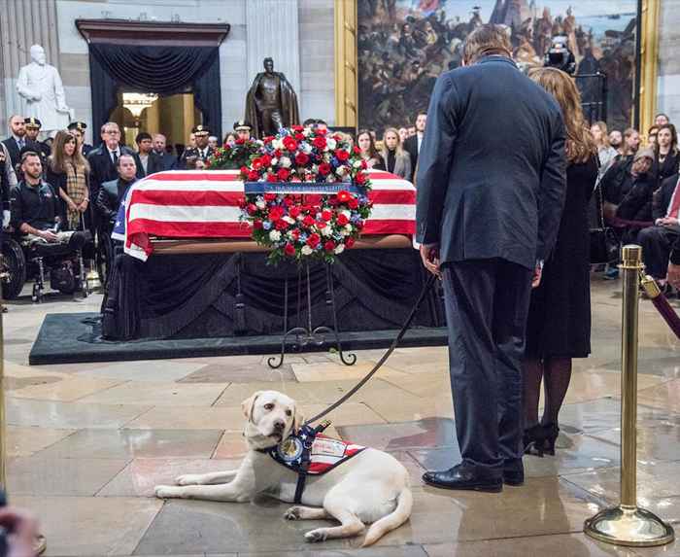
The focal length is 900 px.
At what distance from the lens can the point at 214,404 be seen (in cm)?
574

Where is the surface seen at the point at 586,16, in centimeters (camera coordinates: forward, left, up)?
(1944, -533, 567)

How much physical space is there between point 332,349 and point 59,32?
12460 millimetres

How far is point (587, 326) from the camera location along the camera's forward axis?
4.47 metres

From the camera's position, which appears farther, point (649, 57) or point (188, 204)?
point (649, 57)

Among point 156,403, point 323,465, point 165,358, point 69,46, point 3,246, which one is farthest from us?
point 69,46

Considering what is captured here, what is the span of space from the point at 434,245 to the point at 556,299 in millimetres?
765

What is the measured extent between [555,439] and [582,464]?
259 mm

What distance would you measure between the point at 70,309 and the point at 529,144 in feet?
24.2

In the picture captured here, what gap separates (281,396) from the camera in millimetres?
3678

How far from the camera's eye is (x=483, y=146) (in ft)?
12.6

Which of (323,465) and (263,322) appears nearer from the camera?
(323,465)

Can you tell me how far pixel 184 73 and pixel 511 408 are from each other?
50.2 feet

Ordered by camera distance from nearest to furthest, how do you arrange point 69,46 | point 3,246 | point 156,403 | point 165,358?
point 156,403
point 165,358
point 3,246
point 69,46

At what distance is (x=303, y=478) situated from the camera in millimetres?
3688

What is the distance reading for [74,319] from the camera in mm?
8992

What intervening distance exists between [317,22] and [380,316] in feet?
39.0

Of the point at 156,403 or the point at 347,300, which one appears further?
the point at 347,300

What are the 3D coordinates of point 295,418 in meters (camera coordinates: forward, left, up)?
(3.73, 0.18, -0.58)

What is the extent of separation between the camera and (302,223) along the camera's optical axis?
274 inches

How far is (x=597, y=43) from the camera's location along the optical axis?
19.5 m

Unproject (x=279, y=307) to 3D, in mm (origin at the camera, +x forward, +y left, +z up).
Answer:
(8039, 543, -261)

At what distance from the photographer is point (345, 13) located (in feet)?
61.1
